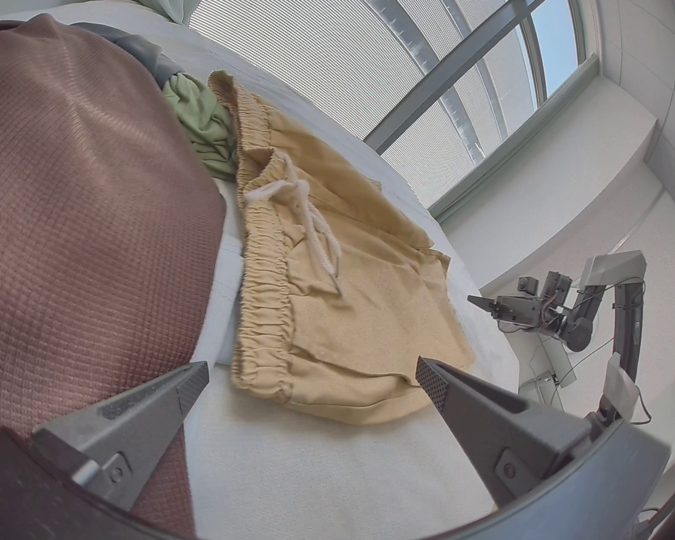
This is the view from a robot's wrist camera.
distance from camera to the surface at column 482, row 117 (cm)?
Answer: 138.4 cm
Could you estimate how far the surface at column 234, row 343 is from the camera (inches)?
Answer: 4.0 in
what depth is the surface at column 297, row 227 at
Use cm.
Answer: 17.1 cm
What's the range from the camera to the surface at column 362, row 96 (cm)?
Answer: 111.6 cm
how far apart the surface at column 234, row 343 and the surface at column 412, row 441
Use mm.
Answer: 166 mm
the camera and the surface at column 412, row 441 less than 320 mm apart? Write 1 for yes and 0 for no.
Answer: 1
